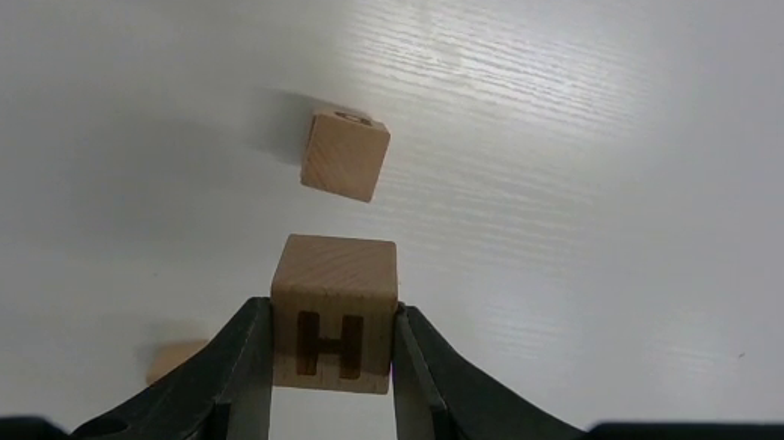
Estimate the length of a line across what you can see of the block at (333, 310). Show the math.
Actual size ≈ 3.8 cm
Endpoints: (327, 389), (339, 238)
Size in the image = √((339 - 327)² + (389 - 238)²) = 151 px
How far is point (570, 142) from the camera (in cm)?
29.7
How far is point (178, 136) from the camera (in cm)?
29.0
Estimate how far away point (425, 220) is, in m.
0.308
